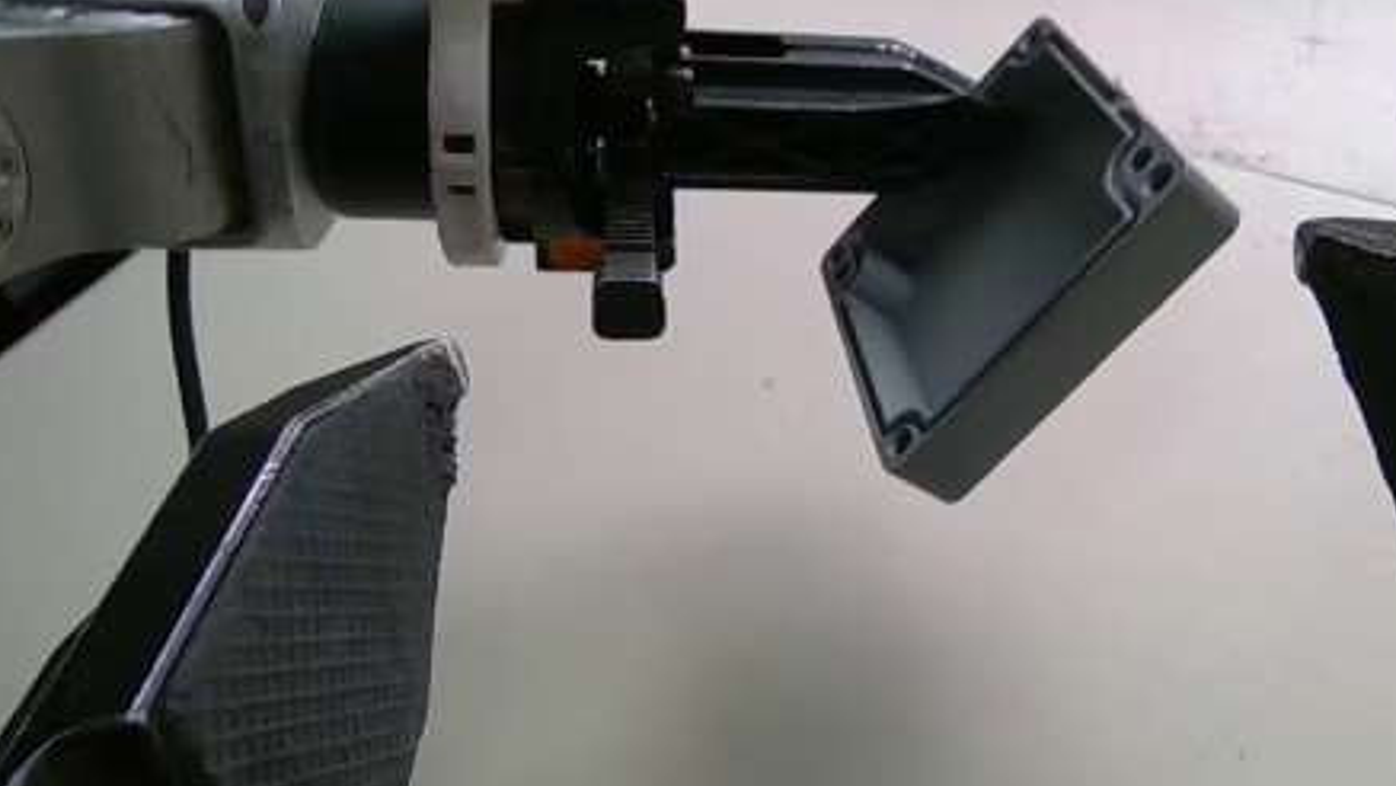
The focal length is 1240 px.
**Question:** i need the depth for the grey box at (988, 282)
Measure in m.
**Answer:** 0.212 meters

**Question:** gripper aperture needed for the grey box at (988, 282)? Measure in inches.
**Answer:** 2.6 inches

